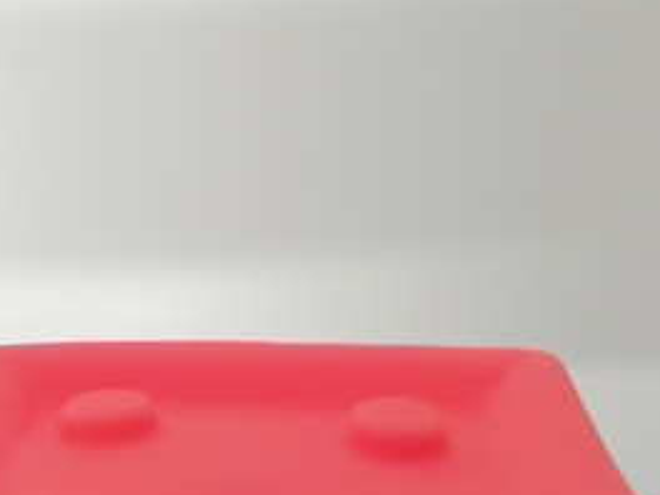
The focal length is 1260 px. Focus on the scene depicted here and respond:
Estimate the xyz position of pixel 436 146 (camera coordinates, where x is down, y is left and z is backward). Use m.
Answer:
(-0.018, -0.019, -0.225)

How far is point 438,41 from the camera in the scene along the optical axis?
0.221 meters

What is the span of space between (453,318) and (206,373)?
4.97 inches

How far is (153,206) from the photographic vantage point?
0.739 ft

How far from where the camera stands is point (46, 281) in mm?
227

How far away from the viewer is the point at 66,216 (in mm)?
225

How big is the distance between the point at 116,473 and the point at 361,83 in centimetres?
13.9

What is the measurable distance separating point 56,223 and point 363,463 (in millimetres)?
141

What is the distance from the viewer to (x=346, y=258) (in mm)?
228

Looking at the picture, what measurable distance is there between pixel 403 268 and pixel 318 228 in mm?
17

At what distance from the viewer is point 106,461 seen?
3.71 inches

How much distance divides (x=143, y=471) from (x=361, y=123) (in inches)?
5.42

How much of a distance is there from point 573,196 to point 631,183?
0.40 inches

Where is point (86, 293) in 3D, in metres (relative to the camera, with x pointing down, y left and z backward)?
(0.008, 0.044, -0.228)

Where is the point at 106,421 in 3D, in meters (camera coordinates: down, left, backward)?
(0.014, 0.017, -0.097)

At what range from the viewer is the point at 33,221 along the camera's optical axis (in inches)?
8.87

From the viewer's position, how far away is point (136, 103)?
222 mm

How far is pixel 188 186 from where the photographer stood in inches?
8.85
